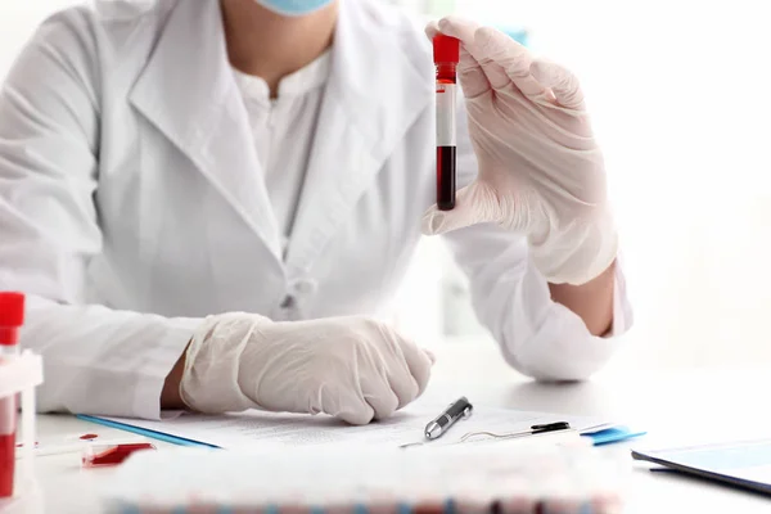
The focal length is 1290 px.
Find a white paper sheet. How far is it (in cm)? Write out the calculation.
Pixel: (345, 432)
Edge pixels: (113, 420), (599, 420)
Span in the image = 599 - 113 = 486 px
Physical span ≈ 26.9 cm
Depth = focal length · physical span / span in the image = 1290 · 26.9 / 486 = 71.4 cm
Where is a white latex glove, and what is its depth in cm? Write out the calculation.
Pixel: (531, 156)
Edge pixels: (469, 22), (580, 282)
Span in the image = √((580 - 469)² + (282 - 22)²) = 283 px
Physical span ≈ 18.0 cm
Depth = focal length · physical span / span in the image = 1290 · 18.0 / 283 = 82.0 cm
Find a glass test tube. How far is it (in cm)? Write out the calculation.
Pixel: (446, 117)
Edge pixels: (446, 36), (446, 210)
Span in the image = 210 - 36 = 174 px
Physical span ≈ 10.2 cm
Depth = focal length · physical span / span in the image = 1290 · 10.2 / 174 = 75.6 cm
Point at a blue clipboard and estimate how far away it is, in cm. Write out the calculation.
Pixel: (181, 441)
Edge pixels: (81, 418), (644, 433)
Span in the image = √((644 - 81)² + (433 - 418)²) = 563 px
Physical span ≈ 30.2 cm
Depth = focal length · physical span / span in the image = 1290 · 30.2 / 563 = 69.2 cm
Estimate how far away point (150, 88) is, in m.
0.963
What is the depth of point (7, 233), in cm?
85.8
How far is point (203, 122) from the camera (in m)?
0.965
